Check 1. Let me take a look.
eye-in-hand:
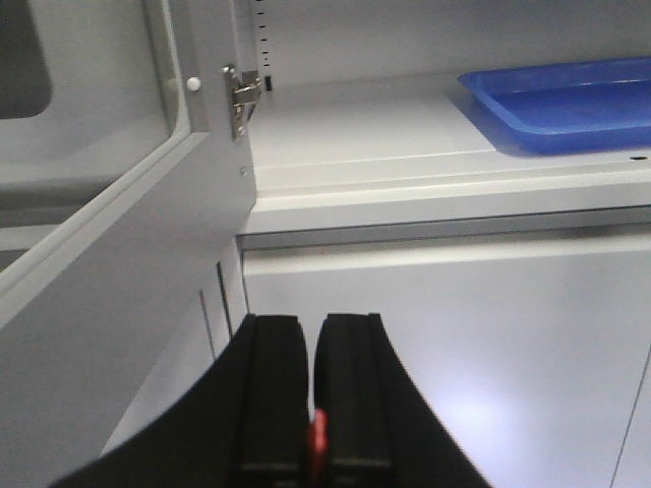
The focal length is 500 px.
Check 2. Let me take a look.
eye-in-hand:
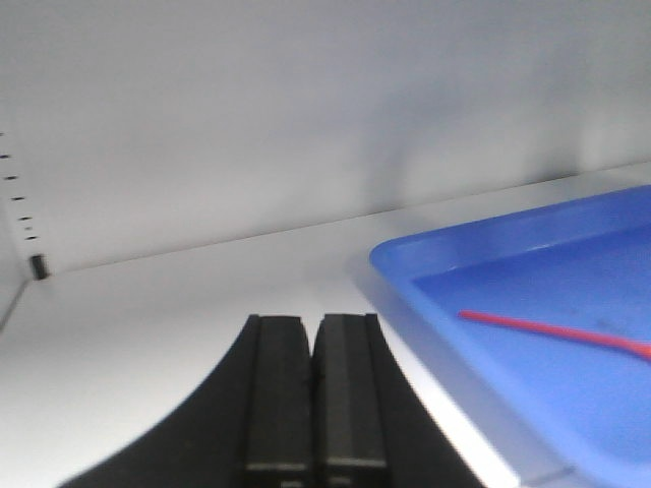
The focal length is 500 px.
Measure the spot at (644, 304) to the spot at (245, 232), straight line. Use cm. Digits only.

36.4

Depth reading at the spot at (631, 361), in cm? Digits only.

30.6

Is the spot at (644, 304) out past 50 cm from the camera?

no

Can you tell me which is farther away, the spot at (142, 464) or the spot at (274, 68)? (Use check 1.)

spot at (274, 68)

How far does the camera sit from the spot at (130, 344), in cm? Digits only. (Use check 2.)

37.5

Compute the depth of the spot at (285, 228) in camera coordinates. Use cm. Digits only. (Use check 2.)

55.6

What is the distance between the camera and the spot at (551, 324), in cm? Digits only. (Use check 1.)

52.5

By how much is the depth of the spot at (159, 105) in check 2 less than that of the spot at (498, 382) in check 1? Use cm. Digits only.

8.4

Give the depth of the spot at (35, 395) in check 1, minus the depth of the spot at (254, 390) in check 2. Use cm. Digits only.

9.1

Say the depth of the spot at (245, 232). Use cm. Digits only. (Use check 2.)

54.6

